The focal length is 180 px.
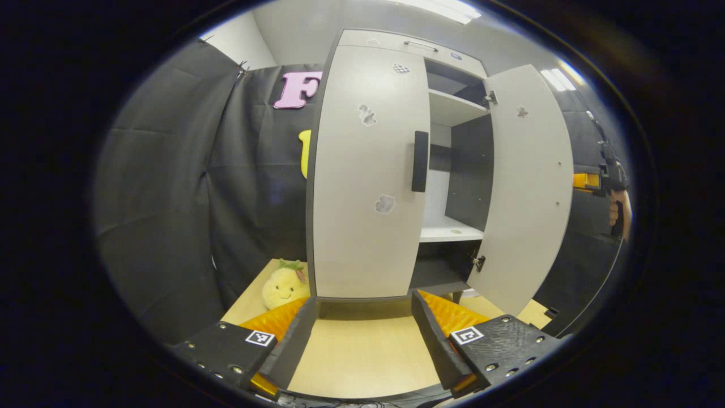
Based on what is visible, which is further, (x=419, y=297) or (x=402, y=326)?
(x=402, y=326)

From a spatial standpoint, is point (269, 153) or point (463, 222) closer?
point (463, 222)

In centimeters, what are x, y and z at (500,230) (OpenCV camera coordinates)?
(40.4, 7.8, 40.8)

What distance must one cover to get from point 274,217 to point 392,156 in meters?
0.726

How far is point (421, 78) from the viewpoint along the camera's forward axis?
1.164 ft

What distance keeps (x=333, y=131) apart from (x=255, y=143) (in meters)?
0.669

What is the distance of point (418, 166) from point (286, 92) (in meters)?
0.939

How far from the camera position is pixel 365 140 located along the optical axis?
0.373 metres

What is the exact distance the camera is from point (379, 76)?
1.125ft

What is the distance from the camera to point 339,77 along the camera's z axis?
33.3 cm

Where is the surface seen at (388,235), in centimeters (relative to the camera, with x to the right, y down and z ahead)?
(6.5, 7.8, 42.4)

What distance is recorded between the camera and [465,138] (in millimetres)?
562

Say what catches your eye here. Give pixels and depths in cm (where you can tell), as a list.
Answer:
- tall grey double-door shoe cabinet [396,170]: 39.4 cm
- pale wooden worktop [362,357]
- yellow plush toy [283,286]: 48.9 cm

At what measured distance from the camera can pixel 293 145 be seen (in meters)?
0.819

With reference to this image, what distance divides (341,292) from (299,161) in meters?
0.696

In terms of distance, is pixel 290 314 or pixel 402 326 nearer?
pixel 290 314

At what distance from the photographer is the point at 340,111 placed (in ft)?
1.159

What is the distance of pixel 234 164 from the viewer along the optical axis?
29.84 inches
